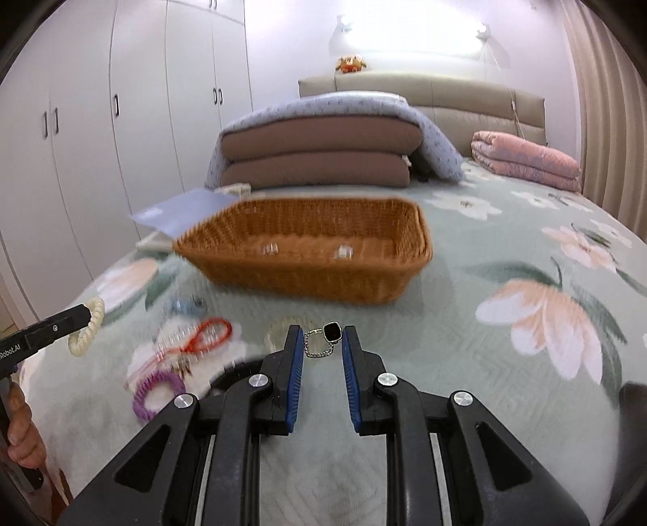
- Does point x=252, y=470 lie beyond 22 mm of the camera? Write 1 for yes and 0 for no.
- 1
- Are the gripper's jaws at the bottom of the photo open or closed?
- The gripper's jaws are open.
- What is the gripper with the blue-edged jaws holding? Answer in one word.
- Nothing
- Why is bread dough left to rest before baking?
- So it can rise
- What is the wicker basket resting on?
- The wicker basket is on the bed.
